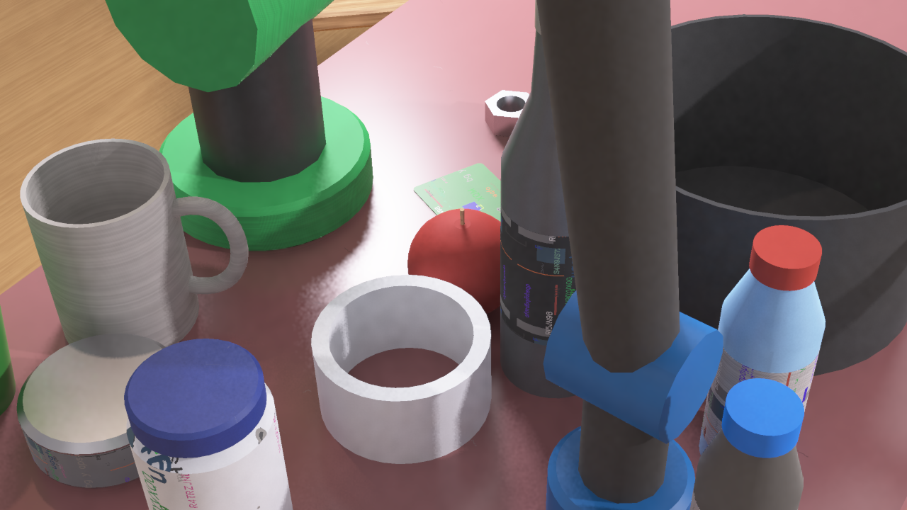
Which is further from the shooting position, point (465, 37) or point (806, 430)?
point (465, 37)

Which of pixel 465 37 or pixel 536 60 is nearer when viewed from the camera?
pixel 536 60

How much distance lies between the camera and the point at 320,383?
2.056ft

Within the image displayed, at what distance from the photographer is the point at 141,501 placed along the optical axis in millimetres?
615

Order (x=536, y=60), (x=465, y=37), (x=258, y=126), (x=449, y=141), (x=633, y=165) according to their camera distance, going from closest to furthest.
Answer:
(x=633, y=165) < (x=536, y=60) < (x=258, y=126) < (x=449, y=141) < (x=465, y=37)

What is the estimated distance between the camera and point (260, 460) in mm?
519

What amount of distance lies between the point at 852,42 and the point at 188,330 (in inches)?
16.94

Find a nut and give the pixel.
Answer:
[504,111]

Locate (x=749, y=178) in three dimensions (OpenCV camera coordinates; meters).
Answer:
(0.195, -0.051, 0.801)

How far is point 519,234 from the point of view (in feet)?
1.962

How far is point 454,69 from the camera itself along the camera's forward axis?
917 millimetres

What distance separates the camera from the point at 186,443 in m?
0.493

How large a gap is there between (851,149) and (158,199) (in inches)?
16.80

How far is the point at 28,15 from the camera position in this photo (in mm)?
2584

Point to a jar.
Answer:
(205,430)

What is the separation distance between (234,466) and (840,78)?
0.452m

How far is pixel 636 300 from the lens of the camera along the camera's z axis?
46.5 cm

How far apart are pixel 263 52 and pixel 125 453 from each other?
0.228 meters

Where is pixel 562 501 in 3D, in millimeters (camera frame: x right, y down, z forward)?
(51, 116, 569)
